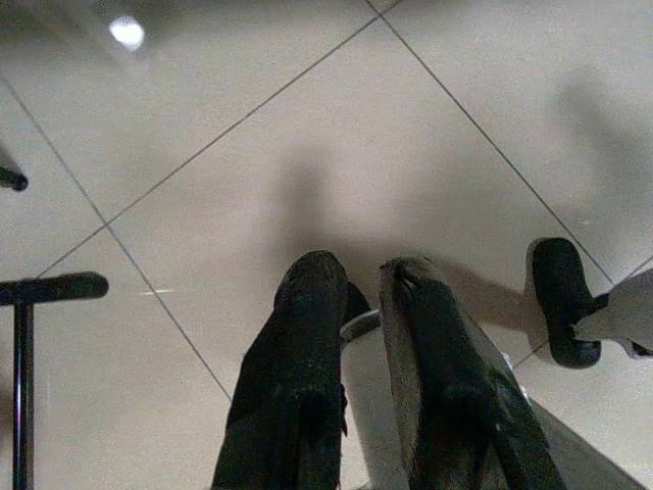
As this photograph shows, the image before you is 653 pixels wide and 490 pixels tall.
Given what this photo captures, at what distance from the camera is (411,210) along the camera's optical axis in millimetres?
630

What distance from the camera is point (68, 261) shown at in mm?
650

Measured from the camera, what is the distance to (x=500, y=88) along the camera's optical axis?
2.090ft

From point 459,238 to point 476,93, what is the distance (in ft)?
0.741

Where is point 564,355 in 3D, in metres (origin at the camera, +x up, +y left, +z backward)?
(-0.155, -0.330, -0.580)

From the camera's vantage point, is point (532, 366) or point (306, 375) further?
point (532, 366)

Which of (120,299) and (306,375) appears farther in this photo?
(120,299)

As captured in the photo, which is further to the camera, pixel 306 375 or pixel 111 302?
pixel 111 302

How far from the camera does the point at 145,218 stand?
649mm

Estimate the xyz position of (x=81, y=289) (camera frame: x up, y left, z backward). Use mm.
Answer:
(-66, 365, -613)

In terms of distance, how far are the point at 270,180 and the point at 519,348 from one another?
1.463 feet

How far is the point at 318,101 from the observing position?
0.649m

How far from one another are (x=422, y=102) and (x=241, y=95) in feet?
0.931

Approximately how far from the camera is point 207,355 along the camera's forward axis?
2.047ft

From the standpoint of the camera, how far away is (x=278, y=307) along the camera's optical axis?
77 millimetres

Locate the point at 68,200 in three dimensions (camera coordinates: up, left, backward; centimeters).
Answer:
(7.0, 41.1, -65.7)

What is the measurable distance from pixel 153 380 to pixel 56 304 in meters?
0.193

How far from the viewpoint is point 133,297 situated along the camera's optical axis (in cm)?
63.8

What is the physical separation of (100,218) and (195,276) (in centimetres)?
17.8

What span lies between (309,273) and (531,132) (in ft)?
2.137

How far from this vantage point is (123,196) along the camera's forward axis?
0.653 meters
